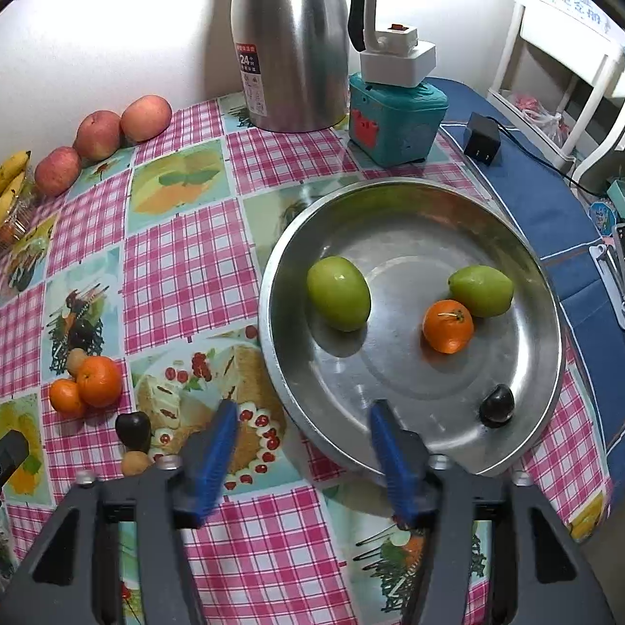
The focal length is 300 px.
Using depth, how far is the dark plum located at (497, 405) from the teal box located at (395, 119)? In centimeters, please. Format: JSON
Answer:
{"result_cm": 24.4}
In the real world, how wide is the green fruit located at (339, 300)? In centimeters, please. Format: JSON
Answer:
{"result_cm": 3.7}
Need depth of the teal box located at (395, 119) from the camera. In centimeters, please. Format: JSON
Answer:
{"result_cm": 20.0}
